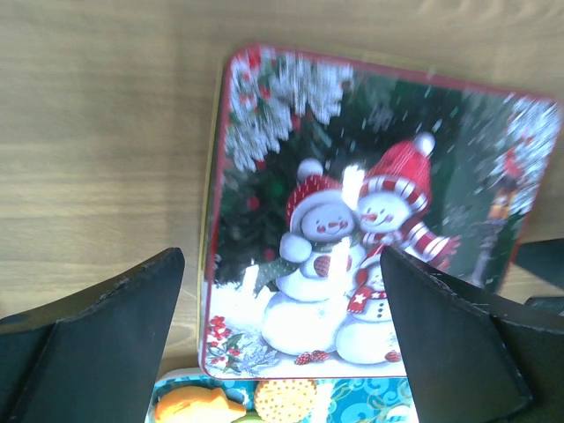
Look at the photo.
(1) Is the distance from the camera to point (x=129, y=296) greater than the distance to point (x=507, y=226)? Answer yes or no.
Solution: No.
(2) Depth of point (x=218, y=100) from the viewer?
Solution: About 7.9 inches.
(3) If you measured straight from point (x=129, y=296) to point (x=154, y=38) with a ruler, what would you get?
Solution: About 5.9 inches.
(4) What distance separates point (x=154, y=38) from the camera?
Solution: About 7.3 inches.
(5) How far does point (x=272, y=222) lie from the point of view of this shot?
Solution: About 6.3 inches.
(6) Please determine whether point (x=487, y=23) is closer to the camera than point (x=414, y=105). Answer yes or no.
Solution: No.
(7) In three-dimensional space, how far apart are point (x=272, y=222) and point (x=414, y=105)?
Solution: About 3.2 inches.
